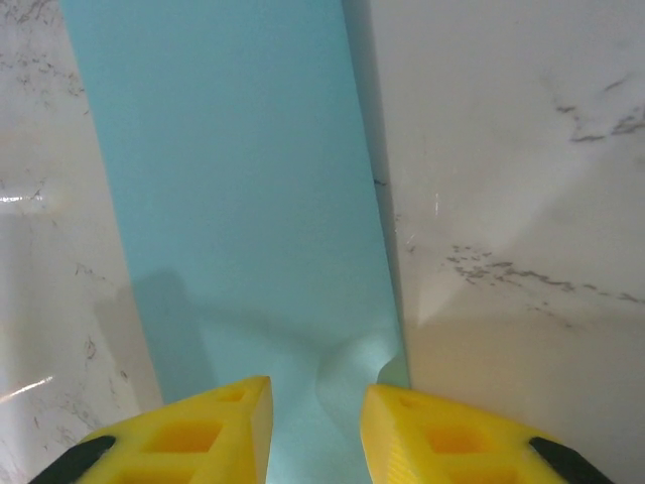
### Depth of the spot at (239,76) from the viewer? Round it.
9 cm.

### Give me the depth of the spot at (57,296). Round it.
I'd estimate 18 cm.

### Report the point-to-point distance between the spot at (262,383) and the spot at (396,386). Round it.
Roughly 3 cm in a straight line.

### In three-dimensional space, how far apart are the spot at (57,296) and the spot at (47,338)? Round it.
About 3 cm, straight-line.

### please estimate depth for the spot at (47,338)
Round it.
It's about 20 cm away.

### the camera and the spot at (262,383) less than 4.4 cm apart? Write 1 for yes and 0 for no.
0

